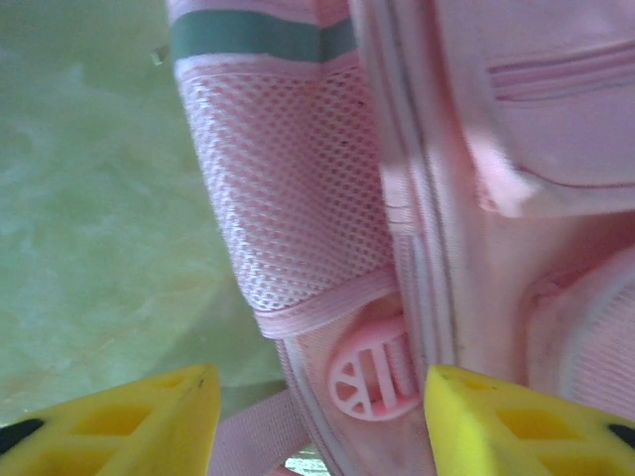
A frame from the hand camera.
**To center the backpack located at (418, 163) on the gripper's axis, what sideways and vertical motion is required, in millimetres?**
Right: 25 millimeters, up: 40 millimeters

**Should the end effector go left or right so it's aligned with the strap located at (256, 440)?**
Left

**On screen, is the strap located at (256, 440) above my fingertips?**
No

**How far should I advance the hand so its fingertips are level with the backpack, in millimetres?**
~31 millimeters

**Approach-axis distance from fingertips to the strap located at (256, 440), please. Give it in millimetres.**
~26 millimeters

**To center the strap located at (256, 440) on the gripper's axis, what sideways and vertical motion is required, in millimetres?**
Left: 26 millimeters, down: 73 millimeters

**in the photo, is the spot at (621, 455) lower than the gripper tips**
Yes

